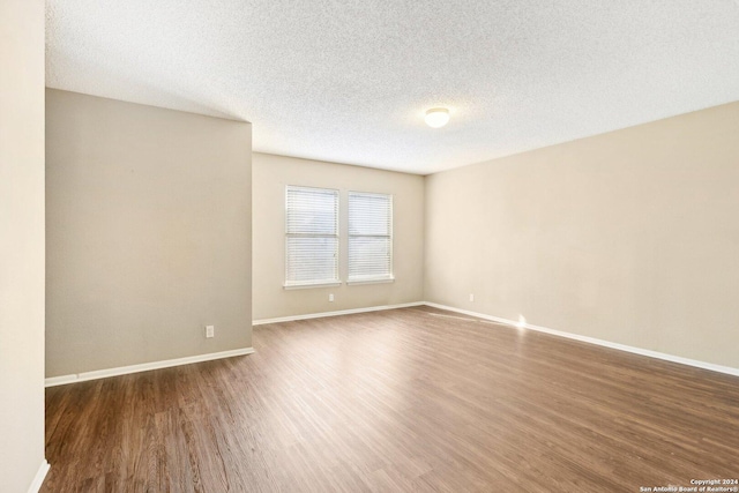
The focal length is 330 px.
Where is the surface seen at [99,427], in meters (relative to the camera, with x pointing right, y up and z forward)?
(-1.89, -1.27, 2.30)

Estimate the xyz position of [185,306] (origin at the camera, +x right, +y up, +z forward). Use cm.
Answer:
(-202, -66, 360)

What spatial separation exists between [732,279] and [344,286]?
4.97 m

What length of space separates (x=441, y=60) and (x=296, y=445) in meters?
2.98

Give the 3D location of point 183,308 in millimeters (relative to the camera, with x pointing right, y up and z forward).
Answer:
(-2035, -680, 3588)

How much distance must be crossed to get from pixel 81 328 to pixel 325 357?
237 centimetres

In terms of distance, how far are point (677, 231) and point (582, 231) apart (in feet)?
3.20

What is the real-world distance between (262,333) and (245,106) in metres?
3.03

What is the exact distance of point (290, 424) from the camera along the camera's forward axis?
2.36 meters

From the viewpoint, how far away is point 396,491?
1697 mm

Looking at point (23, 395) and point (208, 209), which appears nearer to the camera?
point (23, 395)

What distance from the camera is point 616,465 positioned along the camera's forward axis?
1895 mm

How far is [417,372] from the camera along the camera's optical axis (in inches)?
131

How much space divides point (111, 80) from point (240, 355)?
9.87ft

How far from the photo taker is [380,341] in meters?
4.40

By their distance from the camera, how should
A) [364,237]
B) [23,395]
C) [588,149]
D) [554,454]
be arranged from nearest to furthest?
[23,395] → [554,454] → [588,149] → [364,237]

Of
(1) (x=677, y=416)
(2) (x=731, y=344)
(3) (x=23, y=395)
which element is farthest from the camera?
(2) (x=731, y=344)

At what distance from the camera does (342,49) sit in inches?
96.7

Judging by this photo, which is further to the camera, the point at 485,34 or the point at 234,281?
the point at 234,281

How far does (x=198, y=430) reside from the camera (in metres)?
2.28

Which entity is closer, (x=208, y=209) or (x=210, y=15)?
(x=210, y=15)

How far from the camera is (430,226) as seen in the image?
695 cm

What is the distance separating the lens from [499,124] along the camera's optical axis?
3.98m
